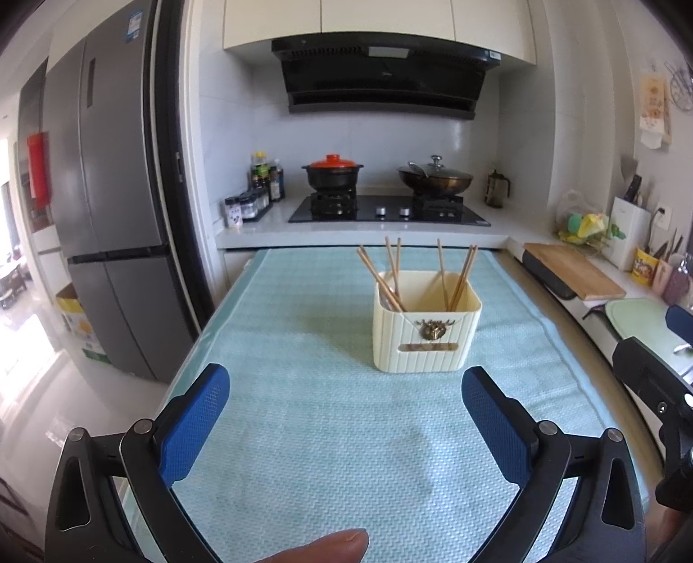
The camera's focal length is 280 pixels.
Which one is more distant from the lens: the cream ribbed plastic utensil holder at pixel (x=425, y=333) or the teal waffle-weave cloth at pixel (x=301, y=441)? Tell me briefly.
the cream ribbed plastic utensil holder
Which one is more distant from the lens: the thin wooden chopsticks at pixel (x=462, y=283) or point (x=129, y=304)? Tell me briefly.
point (x=129, y=304)
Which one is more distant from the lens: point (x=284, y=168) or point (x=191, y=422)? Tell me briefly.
point (x=284, y=168)
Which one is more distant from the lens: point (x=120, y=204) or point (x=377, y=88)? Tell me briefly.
point (x=377, y=88)
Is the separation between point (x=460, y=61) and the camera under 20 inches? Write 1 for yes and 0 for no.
0
